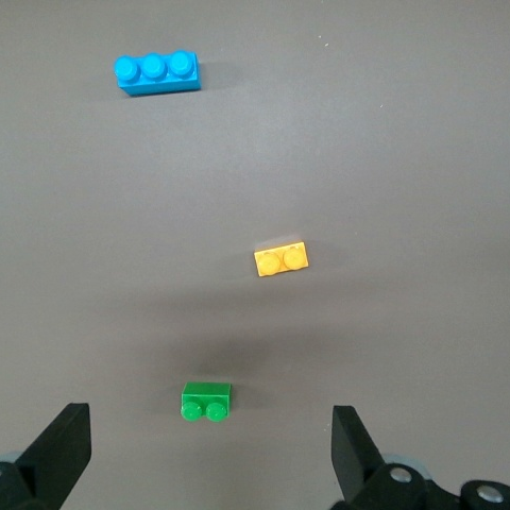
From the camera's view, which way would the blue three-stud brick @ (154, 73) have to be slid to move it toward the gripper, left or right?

right

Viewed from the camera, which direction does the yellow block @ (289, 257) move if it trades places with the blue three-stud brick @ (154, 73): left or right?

left

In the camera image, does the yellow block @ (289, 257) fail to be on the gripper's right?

no

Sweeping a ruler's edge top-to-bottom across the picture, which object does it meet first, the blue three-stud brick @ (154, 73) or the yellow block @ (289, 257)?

the blue three-stud brick

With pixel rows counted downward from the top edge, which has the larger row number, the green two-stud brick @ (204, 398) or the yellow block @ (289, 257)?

the green two-stud brick

